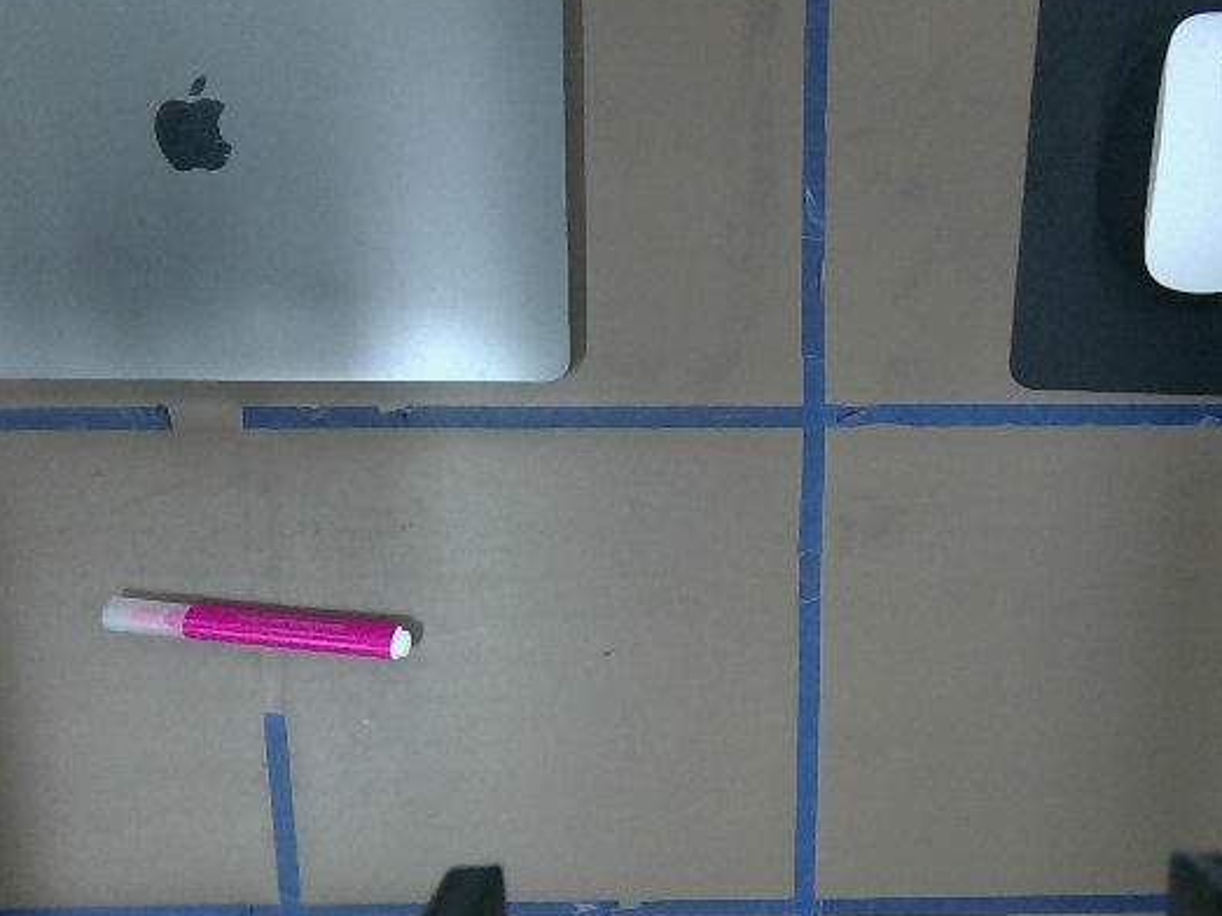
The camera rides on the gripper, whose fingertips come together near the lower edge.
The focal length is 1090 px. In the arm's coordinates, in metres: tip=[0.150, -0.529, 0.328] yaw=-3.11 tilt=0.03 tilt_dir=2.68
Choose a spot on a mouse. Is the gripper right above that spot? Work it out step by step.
Mouse: pixel (1220, 148)
Spot straight below the gripper: (760, 529)
Offset right in the image ~ 0.192 m
Offset up in the image ~ 0.158 m
Image right, in the arm's axes = (cos(yaw), sin(yaw)) = (cos(-3.11), sin(-3.11)) = (-1.000, -0.032)
Image up, in the arm's axes = (-sin(yaw), cos(yaw)) = (0.032, -1.000)
Move = offset right * image right + offset up * image up = 0.192 * (-1.000, -0.032) + 0.158 * (0.032, -1.000) = (-0.187, -0.164) m
Goal = tip + move = (0.150, -0.529) + (-0.187, -0.164) = (-0.037, -0.693) m
Distance to move = sqrt((-0.187)**2 + (-0.164)**2) = 0.249 m
Lined up (within 0.02 m)? 0.249 >= 0.02, so no
